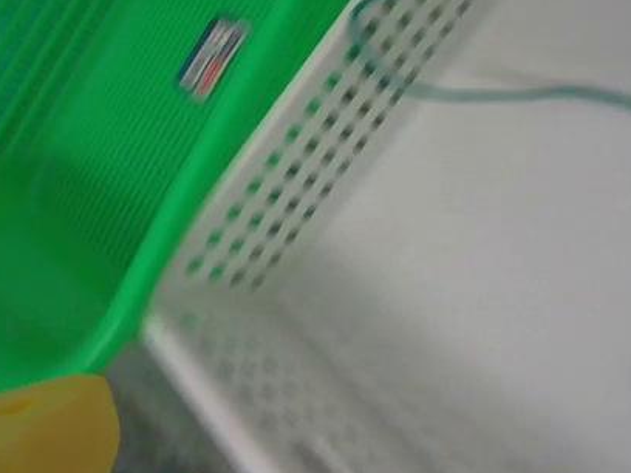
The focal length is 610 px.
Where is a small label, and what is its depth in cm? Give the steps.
Pixel: (212, 54)
Edge pixels: (189, 93), (234, 18)
Apparent size = √((234 - 189)² + (93 - 18)²) = 87 px
True size ≈ 5.8 cm
Distance = focal length · true size / apparent size = 610 · 5.8 / 87 = 40.7 cm
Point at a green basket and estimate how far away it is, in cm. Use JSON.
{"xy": [64, 184], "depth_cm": 41.2}
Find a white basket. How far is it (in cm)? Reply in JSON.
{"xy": [294, 184], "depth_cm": 28.9}
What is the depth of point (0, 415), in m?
0.077
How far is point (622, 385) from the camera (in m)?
0.248
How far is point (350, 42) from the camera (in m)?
0.267
